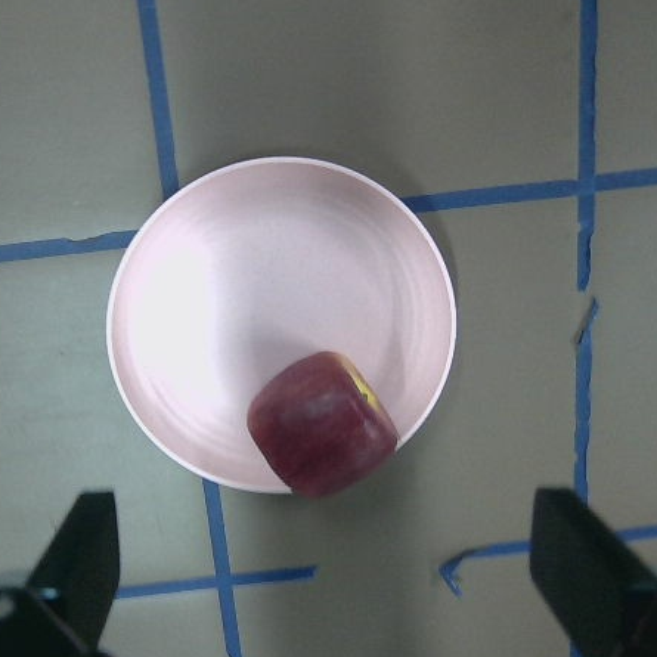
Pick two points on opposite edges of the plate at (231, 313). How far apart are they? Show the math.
Actual size ≈ 19.5 cm
Opposite edges: (117, 386), (441, 254)
Size in pixels = √((441 - 117)² + (386 - 254)²) = 350 px
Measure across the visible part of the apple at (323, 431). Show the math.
Actual size ≈ 7.1 cm
Opposite edges: (283, 371), (356, 480)
Size in pixels = √((356 - 283)² + (480 - 371)²) = 131 px
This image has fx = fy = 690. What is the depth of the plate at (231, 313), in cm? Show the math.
Distance = focal length · actual size / size in pixels = 690 · 19.5 / 350 = 38.4 cm
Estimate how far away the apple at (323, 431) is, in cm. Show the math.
Distance = focal length · actual size / size in pixels = 690 · 7.1 / 131 = 37.4 cm
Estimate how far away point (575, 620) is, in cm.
12.4
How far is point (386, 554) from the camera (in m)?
0.461
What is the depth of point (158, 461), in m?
0.438
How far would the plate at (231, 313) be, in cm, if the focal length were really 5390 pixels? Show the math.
Distance = focal length · actual size / size in pixels = 5390 · 19.5 / 350 = 300.3 cm
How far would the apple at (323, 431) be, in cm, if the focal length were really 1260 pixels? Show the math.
Distance = focal length · actual size / size in pixels = 1260 · 7.1 / 131 = 68.3 cm
